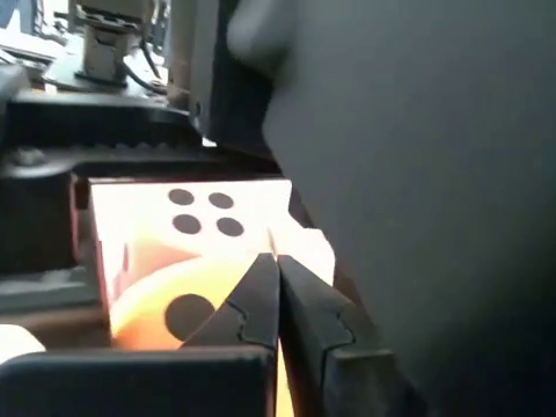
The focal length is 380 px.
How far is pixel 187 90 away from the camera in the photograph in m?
0.075

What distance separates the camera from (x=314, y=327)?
68mm

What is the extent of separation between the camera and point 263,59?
0.201 feet

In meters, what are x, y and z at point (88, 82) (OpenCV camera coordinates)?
(-0.238, -0.158, 0.452)

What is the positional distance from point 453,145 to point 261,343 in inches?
1.56

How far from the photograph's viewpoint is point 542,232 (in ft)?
0.115

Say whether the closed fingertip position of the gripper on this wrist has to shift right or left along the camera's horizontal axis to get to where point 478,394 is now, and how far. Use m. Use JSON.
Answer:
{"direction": "right", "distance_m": 0.019}

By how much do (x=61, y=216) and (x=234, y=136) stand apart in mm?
33

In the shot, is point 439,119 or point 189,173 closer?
point 439,119

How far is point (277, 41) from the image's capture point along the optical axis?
0.195 feet

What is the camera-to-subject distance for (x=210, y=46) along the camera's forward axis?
0.208 feet

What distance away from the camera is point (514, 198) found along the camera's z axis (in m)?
0.037

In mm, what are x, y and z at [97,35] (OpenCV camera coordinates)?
(-216, -208, 430)

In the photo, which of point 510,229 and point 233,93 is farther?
point 233,93

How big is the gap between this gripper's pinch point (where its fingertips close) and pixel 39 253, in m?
0.064

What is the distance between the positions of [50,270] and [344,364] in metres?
0.052

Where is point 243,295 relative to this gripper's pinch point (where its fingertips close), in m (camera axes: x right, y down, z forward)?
(-0.007, 0.000, -0.032)

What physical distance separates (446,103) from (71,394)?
48 millimetres

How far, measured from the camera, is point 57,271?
6.5cm

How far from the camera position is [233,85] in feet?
0.213

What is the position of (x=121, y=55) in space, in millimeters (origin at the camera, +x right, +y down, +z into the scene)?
(-196, -192, 452)

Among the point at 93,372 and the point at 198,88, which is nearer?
the point at 93,372

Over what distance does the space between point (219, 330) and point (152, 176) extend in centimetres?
3.2
